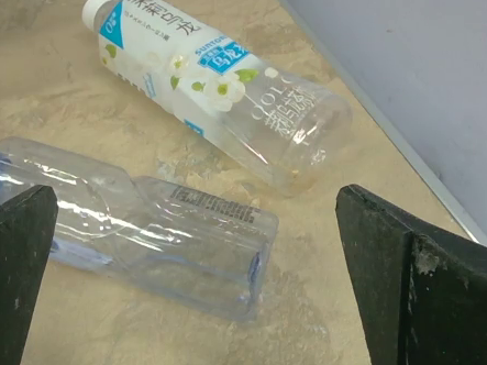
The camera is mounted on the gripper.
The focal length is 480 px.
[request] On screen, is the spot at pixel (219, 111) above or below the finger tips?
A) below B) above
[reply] B)
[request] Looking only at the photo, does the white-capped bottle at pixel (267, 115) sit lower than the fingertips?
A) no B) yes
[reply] A)
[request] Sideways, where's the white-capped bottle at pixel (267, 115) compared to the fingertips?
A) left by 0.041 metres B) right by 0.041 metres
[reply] B)
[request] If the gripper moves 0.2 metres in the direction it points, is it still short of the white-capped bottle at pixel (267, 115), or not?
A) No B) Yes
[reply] A)
